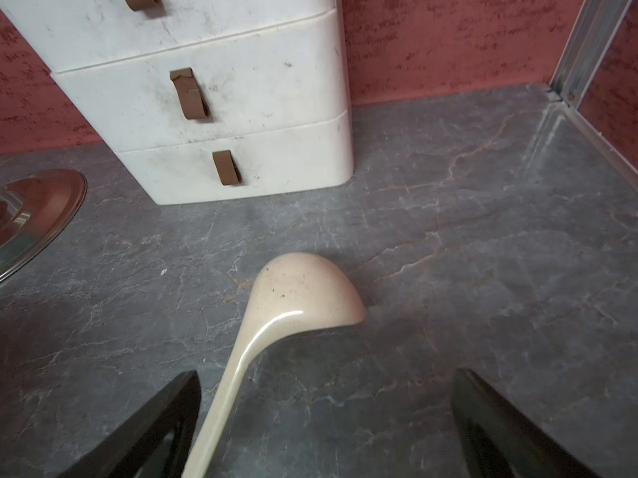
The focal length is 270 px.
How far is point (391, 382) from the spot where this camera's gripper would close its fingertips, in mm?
108

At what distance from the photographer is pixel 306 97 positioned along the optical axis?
23.9 cm

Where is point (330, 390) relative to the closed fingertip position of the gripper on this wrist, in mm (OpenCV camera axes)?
(6, 49, 91)

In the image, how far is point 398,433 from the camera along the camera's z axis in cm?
16.6

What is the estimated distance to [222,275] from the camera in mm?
265

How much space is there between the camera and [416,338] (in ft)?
0.647

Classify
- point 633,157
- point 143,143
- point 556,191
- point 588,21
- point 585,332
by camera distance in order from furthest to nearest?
point 588,21 > point 633,157 > point 143,143 > point 556,191 > point 585,332

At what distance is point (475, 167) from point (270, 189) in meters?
0.231

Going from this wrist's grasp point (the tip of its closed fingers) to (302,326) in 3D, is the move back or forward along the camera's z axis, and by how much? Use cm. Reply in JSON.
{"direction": "forward", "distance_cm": 6.6}

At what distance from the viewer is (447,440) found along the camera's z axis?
0.160 metres

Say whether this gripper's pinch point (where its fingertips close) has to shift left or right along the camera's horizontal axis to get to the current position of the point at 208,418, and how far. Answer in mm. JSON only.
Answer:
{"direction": "left", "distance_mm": 66}

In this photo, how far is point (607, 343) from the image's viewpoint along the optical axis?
174mm

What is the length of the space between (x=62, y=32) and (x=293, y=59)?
18.9cm

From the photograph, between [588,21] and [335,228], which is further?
[588,21]

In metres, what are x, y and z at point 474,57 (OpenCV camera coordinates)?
(0.227, -0.248, 0.384)

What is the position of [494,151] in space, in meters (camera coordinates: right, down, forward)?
(0.199, -0.092, 0.301)

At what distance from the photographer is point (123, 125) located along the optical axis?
271mm

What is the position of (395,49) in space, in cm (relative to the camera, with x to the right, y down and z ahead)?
(11.3, -26.0, 38.9)

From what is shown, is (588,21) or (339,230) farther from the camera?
(588,21)

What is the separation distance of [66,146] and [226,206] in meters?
0.456

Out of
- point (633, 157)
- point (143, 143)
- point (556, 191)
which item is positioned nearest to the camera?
point (556, 191)

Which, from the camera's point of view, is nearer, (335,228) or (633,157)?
(335,228)

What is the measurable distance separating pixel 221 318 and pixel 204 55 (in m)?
0.206

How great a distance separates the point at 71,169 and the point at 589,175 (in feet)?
2.383

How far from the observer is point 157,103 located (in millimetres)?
250

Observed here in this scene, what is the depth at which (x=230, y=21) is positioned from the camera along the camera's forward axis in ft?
0.664

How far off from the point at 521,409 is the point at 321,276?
0.141m
